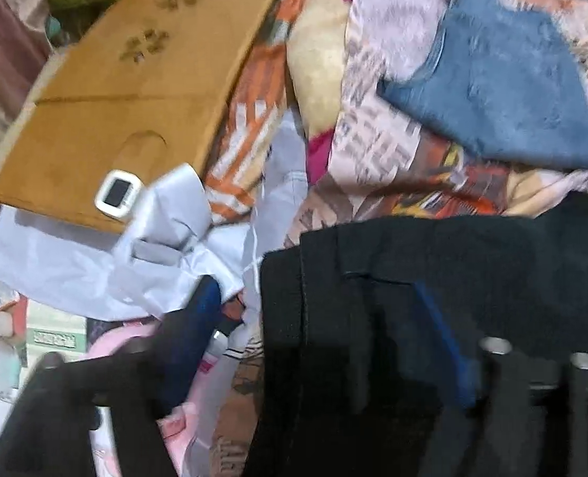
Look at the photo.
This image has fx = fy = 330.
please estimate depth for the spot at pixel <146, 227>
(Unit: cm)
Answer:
22.8
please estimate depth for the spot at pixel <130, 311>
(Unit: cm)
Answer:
31.1
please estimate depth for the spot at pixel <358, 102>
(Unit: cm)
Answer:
25.3
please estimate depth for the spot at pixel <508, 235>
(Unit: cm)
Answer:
16.0
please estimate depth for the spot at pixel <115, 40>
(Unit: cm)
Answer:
37.1
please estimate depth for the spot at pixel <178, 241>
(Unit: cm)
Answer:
26.4
